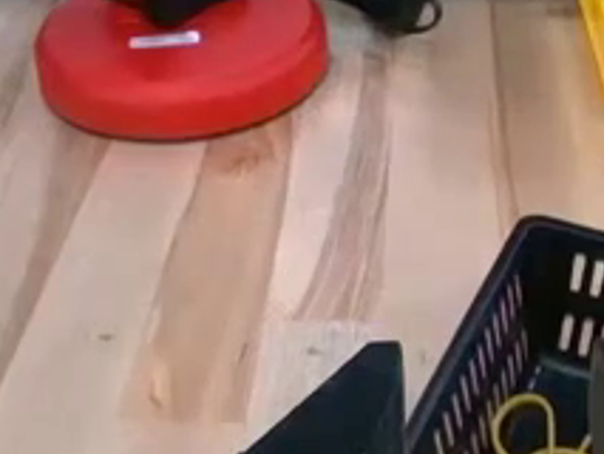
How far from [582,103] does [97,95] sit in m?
0.233

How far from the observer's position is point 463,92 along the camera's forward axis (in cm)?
46.3

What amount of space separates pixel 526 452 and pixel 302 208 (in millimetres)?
155

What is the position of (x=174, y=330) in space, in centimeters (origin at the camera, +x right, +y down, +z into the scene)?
(-4.5, 3.8, 34.7)

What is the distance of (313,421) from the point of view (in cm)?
8.3

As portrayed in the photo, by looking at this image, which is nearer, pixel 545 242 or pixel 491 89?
pixel 545 242

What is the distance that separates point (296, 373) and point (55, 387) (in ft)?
0.270

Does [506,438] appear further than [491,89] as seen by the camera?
No

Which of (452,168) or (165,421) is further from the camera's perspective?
(452,168)

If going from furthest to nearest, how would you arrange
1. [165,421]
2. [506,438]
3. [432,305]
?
[432,305] → [165,421] → [506,438]

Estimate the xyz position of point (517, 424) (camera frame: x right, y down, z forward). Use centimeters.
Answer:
(7.1, 6.4, 29.3)

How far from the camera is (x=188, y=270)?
0.373 m

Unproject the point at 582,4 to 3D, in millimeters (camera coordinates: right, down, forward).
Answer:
(159, -126, 503)

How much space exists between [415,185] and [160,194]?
111 mm

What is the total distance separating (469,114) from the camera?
446 millimetres

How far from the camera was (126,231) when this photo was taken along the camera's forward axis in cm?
39.5

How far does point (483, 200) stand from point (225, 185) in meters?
0.113

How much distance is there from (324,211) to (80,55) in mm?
151

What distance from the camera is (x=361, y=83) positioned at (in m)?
0.476

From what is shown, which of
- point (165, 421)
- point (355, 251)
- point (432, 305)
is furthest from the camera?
point (355, 251)

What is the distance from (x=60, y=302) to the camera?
0.364m

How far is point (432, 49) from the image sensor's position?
0.499 meters

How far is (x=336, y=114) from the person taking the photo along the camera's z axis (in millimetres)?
453
